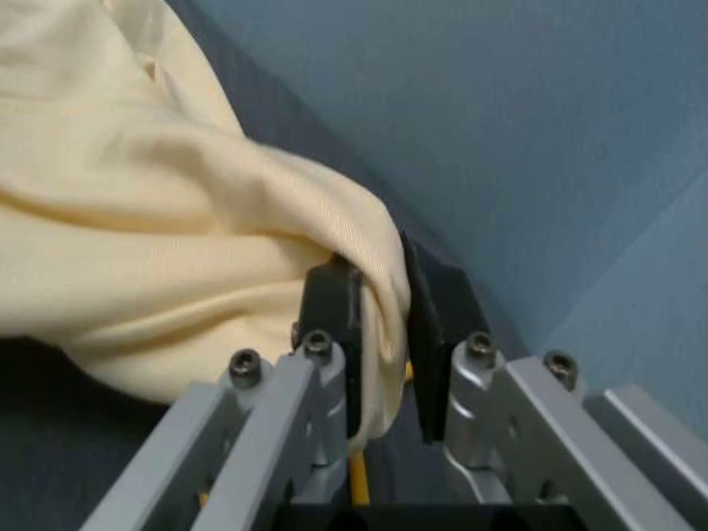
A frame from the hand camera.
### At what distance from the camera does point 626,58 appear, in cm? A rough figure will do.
roughly 34 centimetres

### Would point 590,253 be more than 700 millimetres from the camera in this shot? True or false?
false

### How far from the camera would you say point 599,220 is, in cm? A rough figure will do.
roughly 39 centimetres

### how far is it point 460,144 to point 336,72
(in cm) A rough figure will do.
roughly 18 centimetres

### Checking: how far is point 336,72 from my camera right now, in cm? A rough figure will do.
roughly 50 centimetres

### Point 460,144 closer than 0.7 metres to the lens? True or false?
true

